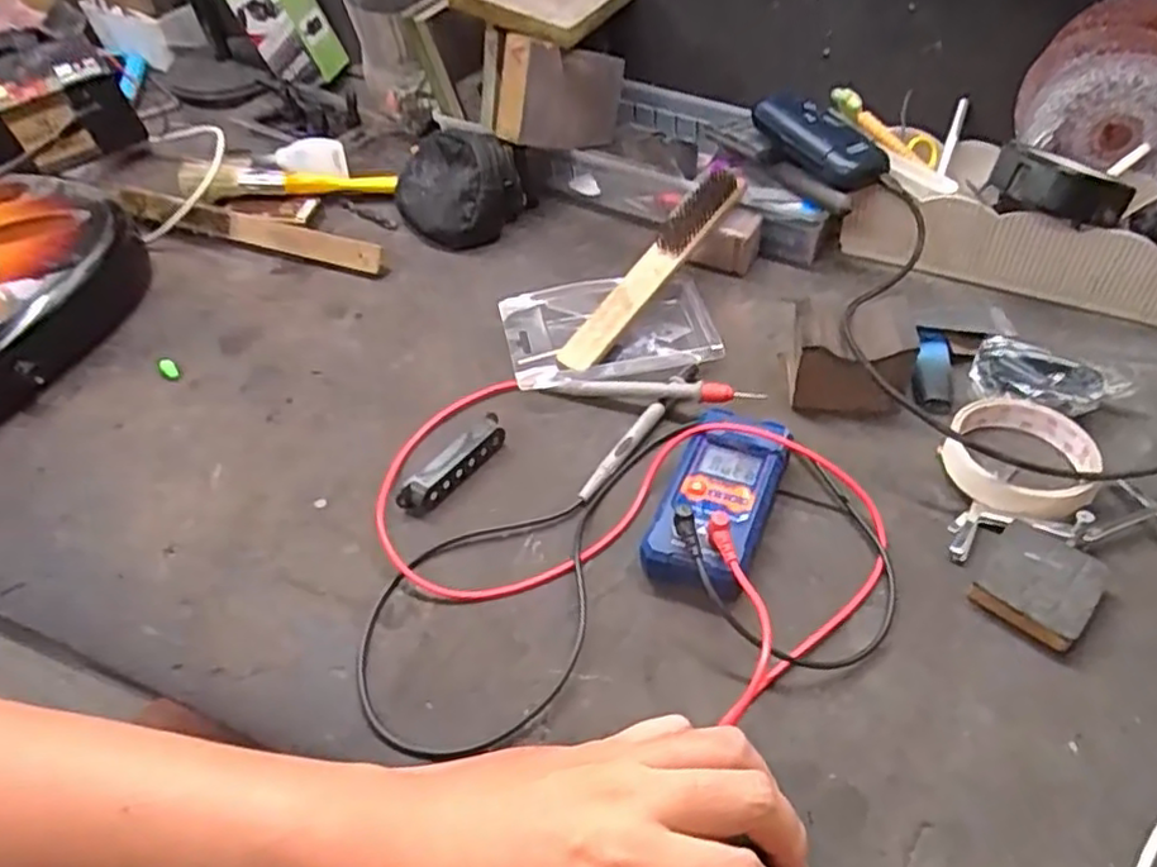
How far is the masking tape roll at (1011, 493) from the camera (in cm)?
47.8
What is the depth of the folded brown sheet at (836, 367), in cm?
51.2
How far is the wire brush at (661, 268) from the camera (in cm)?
56.5
